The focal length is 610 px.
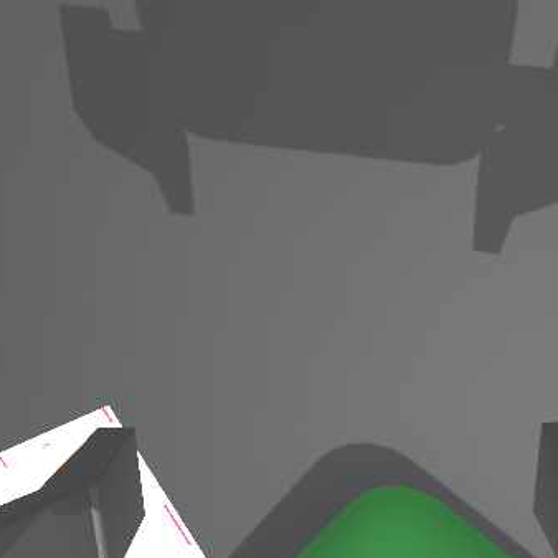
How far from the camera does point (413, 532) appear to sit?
0.716 ft

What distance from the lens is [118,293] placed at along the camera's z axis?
260 mm

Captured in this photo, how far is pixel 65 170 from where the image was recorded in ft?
0.826

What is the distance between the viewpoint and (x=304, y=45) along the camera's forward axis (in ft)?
0.692

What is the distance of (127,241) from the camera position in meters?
0.252

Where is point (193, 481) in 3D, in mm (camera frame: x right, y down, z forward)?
(-38, 92, 276)

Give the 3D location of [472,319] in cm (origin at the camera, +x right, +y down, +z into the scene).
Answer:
(7.1, 1.5, 21.7)

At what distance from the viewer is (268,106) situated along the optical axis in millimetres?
220

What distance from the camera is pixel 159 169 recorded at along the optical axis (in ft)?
0.785

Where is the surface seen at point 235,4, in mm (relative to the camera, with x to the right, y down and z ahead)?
(-14, -91, 215)

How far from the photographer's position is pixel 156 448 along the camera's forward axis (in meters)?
0.277

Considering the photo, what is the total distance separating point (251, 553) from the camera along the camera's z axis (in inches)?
10.94
